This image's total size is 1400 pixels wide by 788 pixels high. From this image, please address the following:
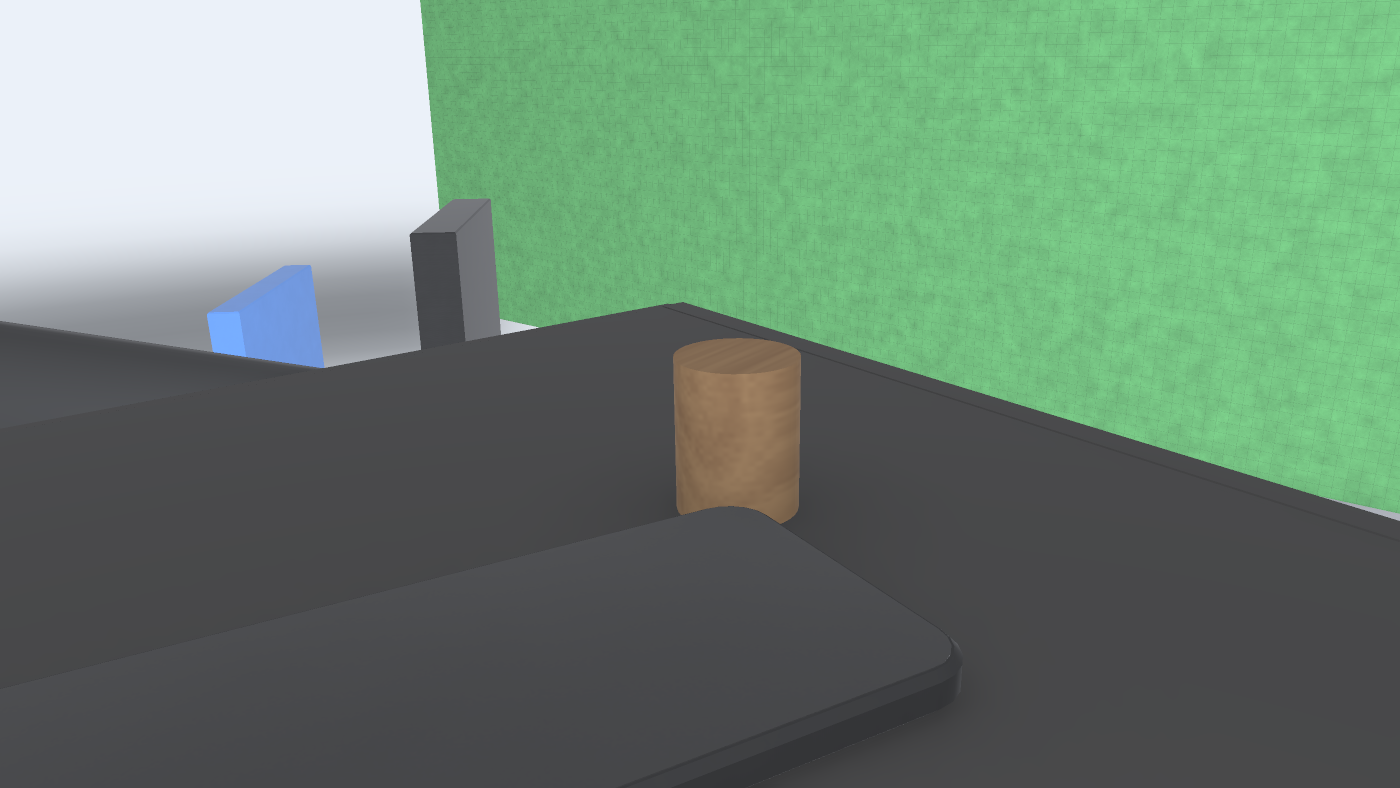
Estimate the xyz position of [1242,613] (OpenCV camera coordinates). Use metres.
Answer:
(0.103, 0.042, 0.203)

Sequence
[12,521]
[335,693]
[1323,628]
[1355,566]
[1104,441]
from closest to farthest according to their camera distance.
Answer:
1. [335,693]
2. [1323,628]
3. [1355,566]
4. [12,521]
5. [1104,441]

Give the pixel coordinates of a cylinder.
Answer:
(737, 426)

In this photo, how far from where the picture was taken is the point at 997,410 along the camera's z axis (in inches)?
12.32

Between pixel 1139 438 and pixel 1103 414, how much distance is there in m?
0.149

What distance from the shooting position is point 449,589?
0.200 metres

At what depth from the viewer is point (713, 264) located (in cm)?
488.6

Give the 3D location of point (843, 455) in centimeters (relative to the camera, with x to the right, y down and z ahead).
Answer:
(3.8, 1.6, 28.3)

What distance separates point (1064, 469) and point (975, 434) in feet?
0.100

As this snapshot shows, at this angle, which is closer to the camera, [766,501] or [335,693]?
[335,693]

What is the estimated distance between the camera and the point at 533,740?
0.157 m

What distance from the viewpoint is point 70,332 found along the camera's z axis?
1.393 ft

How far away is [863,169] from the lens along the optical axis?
4279mm

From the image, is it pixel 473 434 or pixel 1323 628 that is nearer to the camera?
pixel 1323 628

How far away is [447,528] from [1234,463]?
391.6 centimetres

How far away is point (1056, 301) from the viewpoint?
392.0 centimetres

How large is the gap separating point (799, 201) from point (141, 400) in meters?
4.218

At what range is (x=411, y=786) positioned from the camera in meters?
0.147
